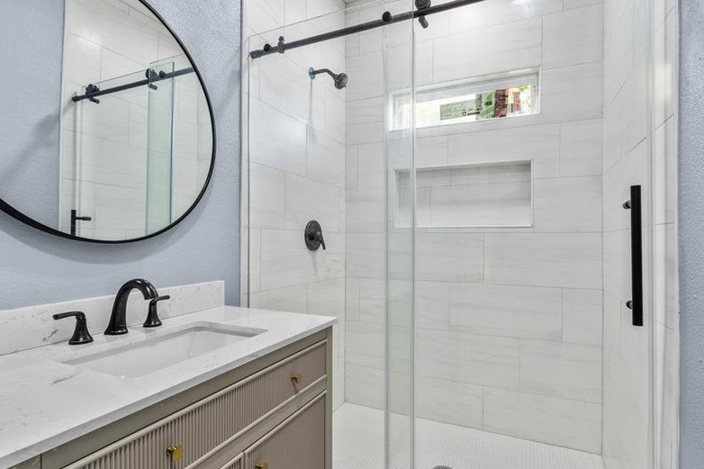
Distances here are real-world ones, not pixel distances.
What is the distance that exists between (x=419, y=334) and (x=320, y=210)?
2.94ft

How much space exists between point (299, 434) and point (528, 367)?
1370mm

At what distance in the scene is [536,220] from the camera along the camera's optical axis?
6.48ft

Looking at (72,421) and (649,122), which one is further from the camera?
(649,122)

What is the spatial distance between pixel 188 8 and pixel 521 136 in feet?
5.35

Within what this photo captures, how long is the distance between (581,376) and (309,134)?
1.83 meters

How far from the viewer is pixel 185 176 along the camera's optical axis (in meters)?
1.47

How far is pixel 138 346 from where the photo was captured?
111cm

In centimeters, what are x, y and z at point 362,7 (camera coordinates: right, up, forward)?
(5, 102, 175)

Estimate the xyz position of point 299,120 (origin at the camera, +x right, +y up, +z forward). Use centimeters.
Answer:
(-26, 57, 195)

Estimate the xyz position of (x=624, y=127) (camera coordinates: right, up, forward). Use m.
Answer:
(1.06, 0.42, 1.48)

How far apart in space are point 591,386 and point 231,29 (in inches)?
94.2

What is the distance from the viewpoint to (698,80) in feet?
3.06

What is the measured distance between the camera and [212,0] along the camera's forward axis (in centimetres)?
162

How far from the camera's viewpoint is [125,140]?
1275 millimetres

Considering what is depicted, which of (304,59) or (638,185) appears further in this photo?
(304,59)

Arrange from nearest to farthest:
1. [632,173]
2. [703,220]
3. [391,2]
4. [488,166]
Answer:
[703,220]
[632,173]
[391,2]
[488,166]

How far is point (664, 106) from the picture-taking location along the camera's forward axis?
3.62 feet

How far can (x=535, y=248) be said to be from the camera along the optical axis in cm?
198

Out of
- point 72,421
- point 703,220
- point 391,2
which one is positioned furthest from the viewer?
point 391,2

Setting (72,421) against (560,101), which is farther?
(560,101)

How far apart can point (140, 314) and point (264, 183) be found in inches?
31.1

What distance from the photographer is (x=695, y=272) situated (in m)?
0.94
